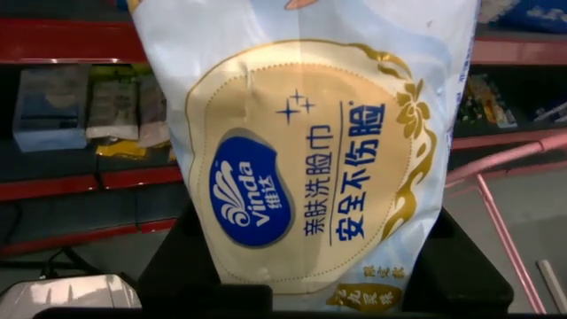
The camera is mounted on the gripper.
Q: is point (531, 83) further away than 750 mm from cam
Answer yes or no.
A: Yes.
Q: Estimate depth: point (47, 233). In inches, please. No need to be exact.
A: ~35 in.
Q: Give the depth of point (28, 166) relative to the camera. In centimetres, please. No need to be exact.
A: ~59 cm.
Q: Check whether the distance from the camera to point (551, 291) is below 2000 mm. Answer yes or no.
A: Yes.
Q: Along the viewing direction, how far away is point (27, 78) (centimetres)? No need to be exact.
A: ~60 cm.
